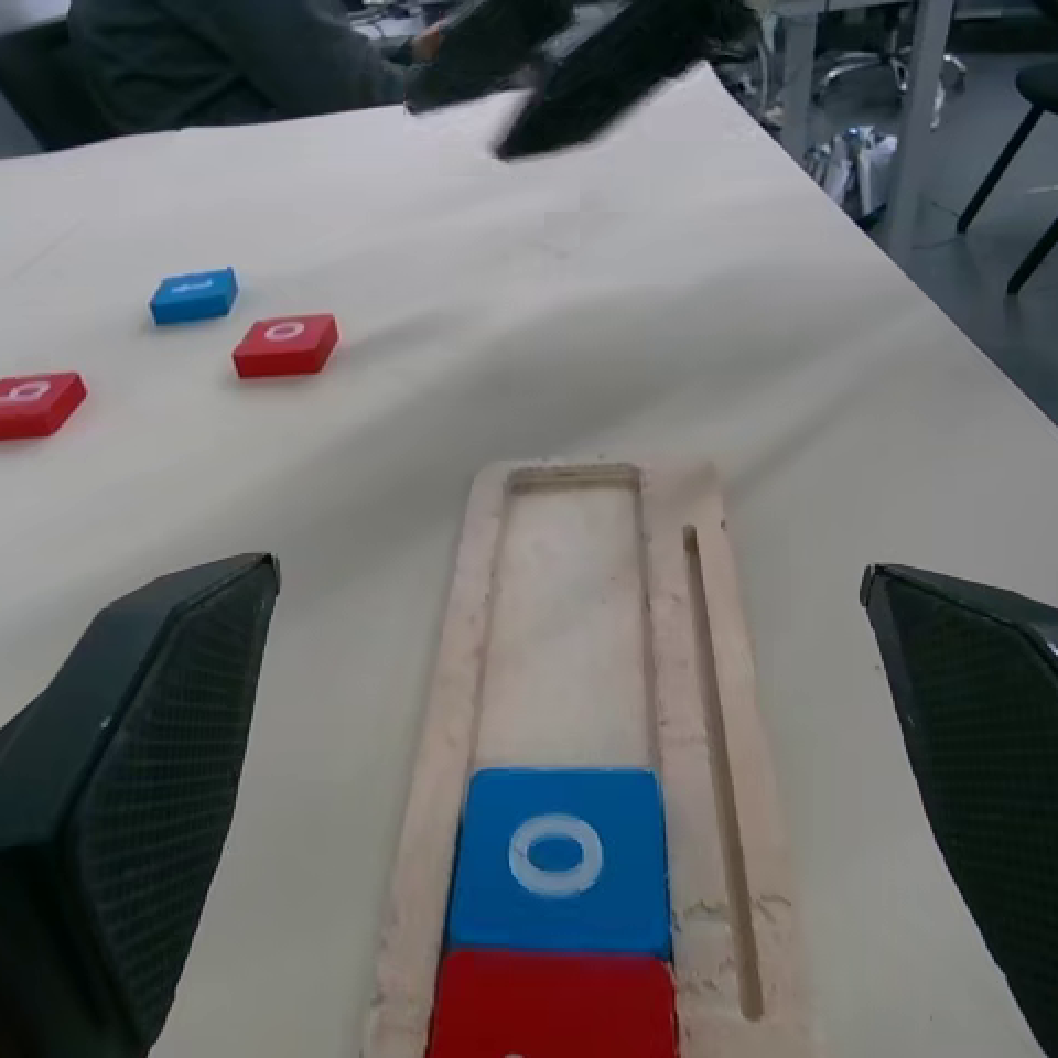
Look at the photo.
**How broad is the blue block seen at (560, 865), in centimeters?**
2.9 cm

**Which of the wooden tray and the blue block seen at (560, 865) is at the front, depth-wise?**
the blue block

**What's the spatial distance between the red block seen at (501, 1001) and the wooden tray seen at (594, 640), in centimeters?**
7.1 cm

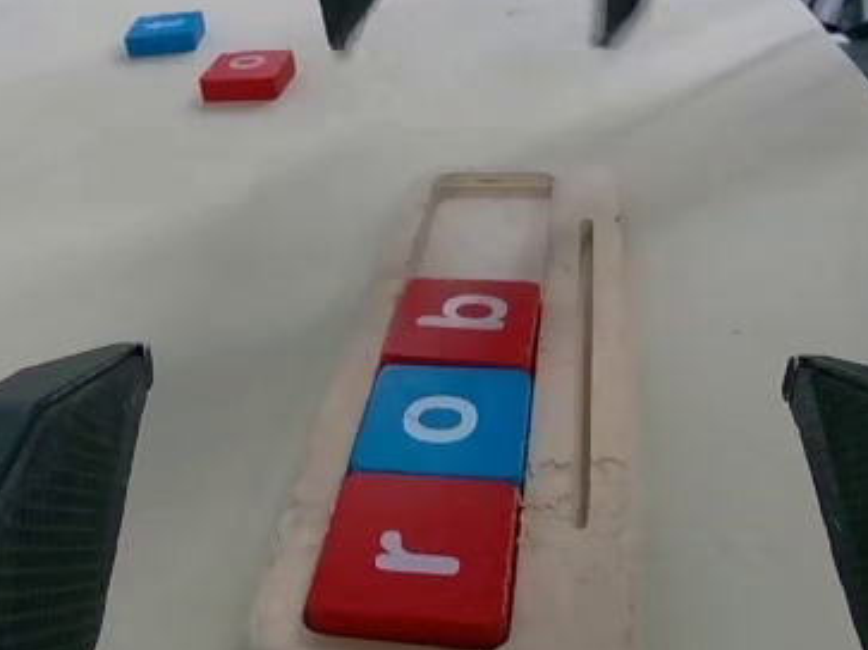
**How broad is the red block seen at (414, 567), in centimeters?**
3.0 cm

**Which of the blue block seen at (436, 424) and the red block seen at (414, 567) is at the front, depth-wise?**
the red block

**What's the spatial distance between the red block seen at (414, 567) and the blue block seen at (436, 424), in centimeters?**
3.2 cm

